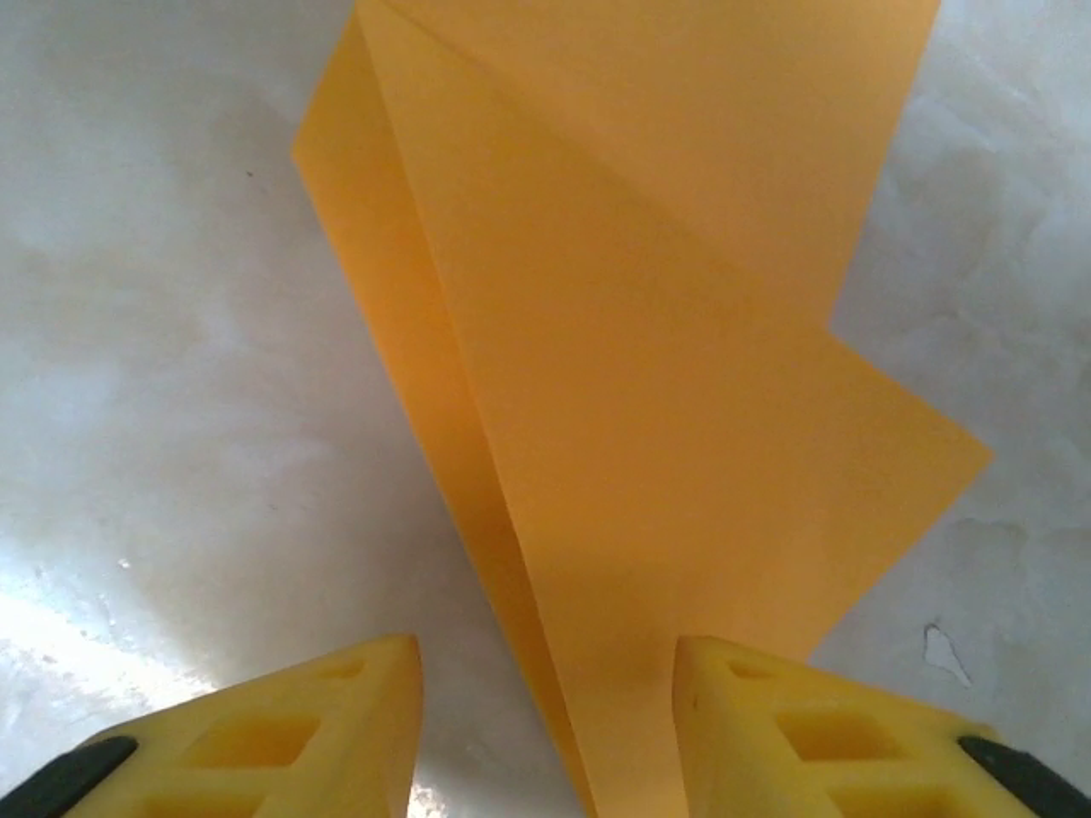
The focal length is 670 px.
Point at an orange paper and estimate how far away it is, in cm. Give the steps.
Position in the image: (665, 459)
Edge pixels: (424, 451), (841, 267)
Size in the image = √((841 − 424)² + (451 − 267)²) = 456 px
True size ≈ 8.4 cm
Depth = focal length × true size ÷ size in the image = 670 × 8.4 ÷ 456 = 12.3 cm
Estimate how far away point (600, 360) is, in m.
0.116
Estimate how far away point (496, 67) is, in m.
0.110
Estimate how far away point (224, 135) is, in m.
0.101
